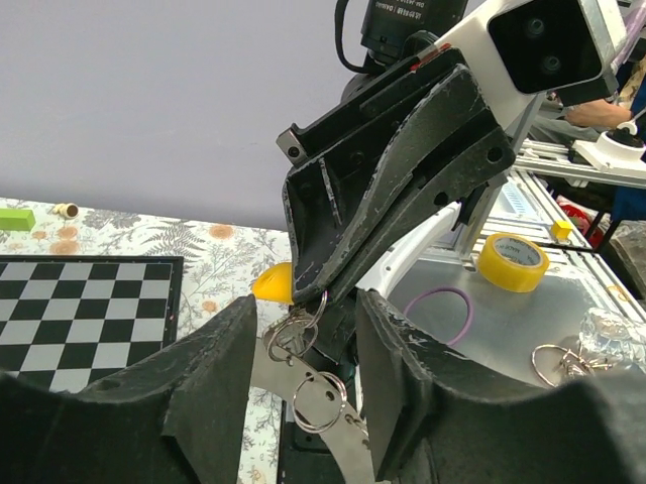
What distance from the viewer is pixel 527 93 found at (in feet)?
0.671

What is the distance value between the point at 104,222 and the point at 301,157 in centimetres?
59.0

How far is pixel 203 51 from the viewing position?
0.613m

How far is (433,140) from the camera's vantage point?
0.626 feet

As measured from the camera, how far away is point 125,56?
613 millimetres

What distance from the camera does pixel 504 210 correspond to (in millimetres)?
944

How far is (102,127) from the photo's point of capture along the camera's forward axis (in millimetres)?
671

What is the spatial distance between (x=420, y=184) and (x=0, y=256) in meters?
0.618

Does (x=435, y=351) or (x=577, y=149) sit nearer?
(x=435, y=351)

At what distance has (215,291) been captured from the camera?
614 millimetres

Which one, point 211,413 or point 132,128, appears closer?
point 211,413

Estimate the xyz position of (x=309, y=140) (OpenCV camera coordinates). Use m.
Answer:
(-0.007, -0.052, 0.225)

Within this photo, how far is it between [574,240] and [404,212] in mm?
851

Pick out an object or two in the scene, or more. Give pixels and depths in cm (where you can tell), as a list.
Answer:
- yellow-tagged key (273, 284): 19.2 cm
- keyring (325, 408)

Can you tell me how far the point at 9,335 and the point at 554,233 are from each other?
94.1cm

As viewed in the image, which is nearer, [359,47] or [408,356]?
[408,356]

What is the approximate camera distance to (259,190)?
0.743m

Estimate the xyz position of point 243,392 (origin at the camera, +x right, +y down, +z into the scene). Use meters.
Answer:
(-0.022, 0.042, 0.119)
